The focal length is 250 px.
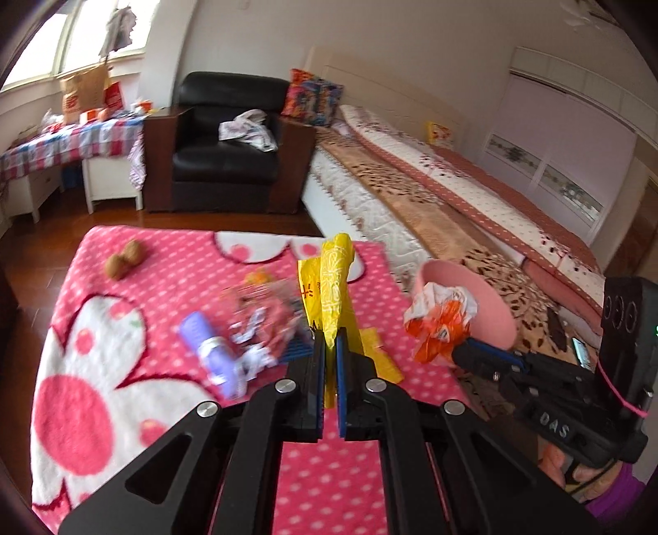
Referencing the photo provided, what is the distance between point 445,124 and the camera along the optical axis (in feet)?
6.78

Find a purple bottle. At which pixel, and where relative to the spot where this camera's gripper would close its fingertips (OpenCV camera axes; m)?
(214, 350), offset (-0.102, 0.035, 0.070)

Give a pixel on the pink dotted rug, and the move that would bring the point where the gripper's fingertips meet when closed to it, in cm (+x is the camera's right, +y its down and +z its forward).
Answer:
(173, 255), offset (-22.4, -5.7, 18.3)

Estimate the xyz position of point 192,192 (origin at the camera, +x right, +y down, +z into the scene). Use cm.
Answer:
(-71.9, -41.3, 114.5)

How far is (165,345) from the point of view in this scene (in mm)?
220

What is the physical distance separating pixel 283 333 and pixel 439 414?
0.538ft

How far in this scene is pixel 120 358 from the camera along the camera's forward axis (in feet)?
0.60

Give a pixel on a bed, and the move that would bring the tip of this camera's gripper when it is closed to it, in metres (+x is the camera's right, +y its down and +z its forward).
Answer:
(452, 198), offset (0.456, -0.305, 0.702)

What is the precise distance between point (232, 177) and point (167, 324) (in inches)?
44.33

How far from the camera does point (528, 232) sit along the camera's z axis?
1.917ft

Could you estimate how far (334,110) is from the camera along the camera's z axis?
1553mm

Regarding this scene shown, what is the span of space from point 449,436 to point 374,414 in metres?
0.03

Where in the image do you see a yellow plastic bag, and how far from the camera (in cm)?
(335, 284), 12.4 cm

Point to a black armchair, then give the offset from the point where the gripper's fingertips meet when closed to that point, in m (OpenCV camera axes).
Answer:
(226, 148), offset (-0.536, -0.672, 1.002)

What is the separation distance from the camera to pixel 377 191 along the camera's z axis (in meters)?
0.84

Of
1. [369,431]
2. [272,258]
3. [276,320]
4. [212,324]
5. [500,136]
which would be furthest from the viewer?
[500,136]

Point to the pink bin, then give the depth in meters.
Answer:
(490, 305), 0.453 meters

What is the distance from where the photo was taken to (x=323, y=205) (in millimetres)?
1243

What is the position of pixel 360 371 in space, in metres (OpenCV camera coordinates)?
(0.012, 0.038, 0.092)

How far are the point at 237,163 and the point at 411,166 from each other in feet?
2.76

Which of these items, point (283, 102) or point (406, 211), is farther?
point (283, 102)

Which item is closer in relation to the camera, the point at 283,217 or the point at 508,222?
the point at 508,222

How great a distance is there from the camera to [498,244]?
701 millimetres
